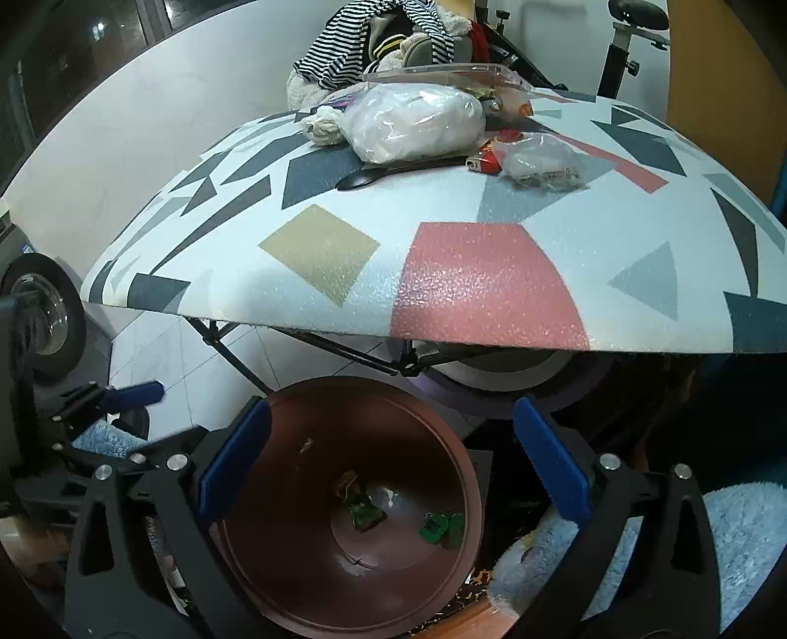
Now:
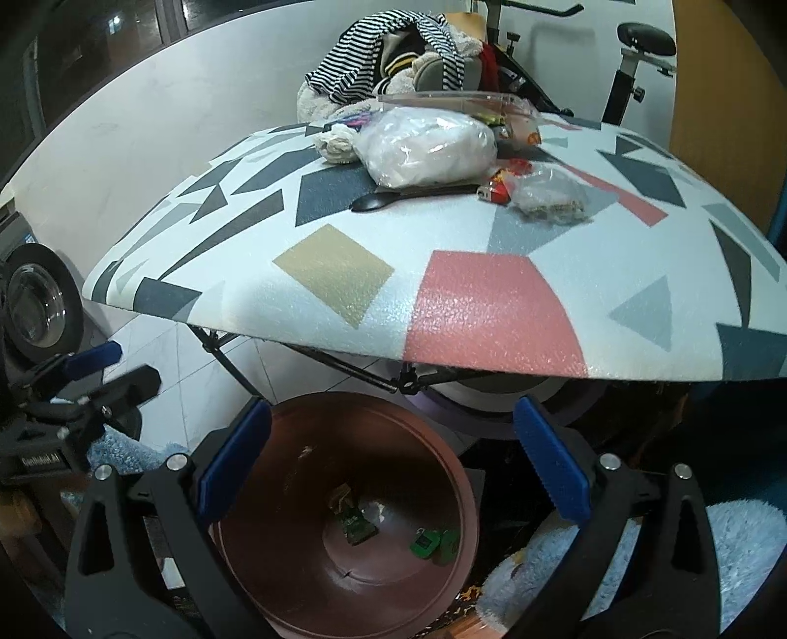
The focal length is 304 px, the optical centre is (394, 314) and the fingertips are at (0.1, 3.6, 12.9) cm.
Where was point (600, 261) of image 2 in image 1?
[598, 227]
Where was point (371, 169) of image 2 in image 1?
[355, 146]
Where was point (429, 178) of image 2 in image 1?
[416, 151]
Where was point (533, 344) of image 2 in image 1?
[528, 315]
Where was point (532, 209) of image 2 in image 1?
[524, 177]
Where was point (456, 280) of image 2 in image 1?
[444, 252]
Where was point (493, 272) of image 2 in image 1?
[483, 241]
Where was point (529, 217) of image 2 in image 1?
[521, 185]
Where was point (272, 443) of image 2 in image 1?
[273, 439]
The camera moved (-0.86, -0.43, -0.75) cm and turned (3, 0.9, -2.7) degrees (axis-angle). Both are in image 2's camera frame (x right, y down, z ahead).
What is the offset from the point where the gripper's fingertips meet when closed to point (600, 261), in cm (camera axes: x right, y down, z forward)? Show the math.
In image 1: (598, 227)
Lens distortion: too large to triangulate
Depth ≈ 14.6 cm
Right of the camera ≈ 12.1 cm
Down from the camera ≈ -3.2 cm
From the fingertips = (right, down, depth) − fingertips = (12.1, -3.2, 14.6) − (0.1, 3.6, 12.9) = (12.0, -6.8, 1.7) cm
If I closed now, would that point be between the fingertips? no
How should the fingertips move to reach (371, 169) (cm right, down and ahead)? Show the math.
In image 1: (355, 146)
Lens distortion: too large to triangulate
Depth ≈ 21.0 cm
Right of the camera ≈ -1.7 cm
Down from the camera ≈ -11.0 cm
From the fingertips = (right, down, depth) − fingertips = (-1.7, -11.0, 21.0) − (0.1, 3.6, 12.9) = (-1.8, -14.6, 8.1) cm
If I closed now, would that point be between the fingertips? no
